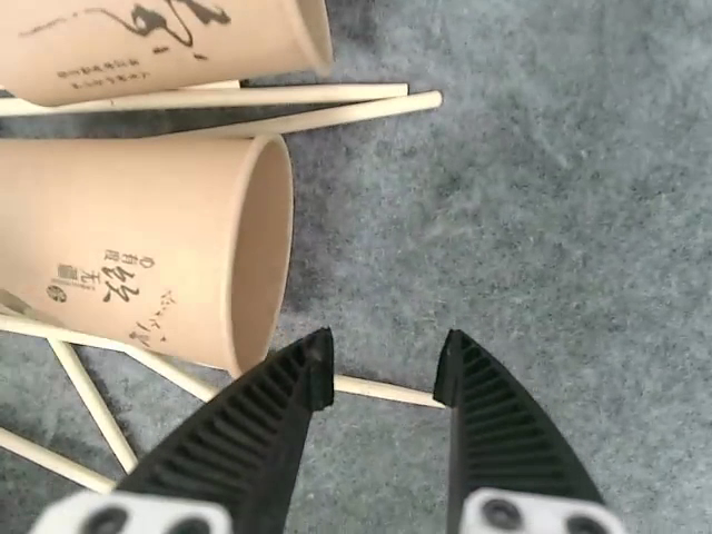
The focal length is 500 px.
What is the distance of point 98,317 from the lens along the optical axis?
0.135 metres

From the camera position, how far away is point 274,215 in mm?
180

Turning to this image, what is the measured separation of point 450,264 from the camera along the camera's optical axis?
19.1 cm

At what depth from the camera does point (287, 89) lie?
17.7 centimetres

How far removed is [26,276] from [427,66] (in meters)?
0.142

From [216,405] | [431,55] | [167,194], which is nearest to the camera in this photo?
[216,405]

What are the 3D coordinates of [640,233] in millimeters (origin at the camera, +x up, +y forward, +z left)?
(12, 190, -109)

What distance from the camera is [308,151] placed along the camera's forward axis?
18.5 cm

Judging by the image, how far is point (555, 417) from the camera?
20.2cm

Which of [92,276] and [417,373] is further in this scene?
[417,373]

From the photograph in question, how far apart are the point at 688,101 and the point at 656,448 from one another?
13.5 cm

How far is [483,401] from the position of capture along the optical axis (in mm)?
105

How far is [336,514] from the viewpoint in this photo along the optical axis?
208mm

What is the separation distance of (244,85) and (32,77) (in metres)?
0.067

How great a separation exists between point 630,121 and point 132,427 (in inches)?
8.74

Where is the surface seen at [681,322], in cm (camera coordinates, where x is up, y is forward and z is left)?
(-2.3, 19.6, -12.8)

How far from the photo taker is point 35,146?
0.481 ft

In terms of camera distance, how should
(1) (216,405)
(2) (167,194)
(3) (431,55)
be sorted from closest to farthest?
1. (1) (216,405)
2. (2) (167,194)
3. (3) (431,55)

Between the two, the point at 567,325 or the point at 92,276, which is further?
the point at 567,325

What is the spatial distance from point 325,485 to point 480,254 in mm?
112

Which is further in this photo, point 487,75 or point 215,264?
point 487,75

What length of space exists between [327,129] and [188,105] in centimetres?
4.9

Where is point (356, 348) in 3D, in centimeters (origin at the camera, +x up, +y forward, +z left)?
(-3.3, 19.7, -0.2)
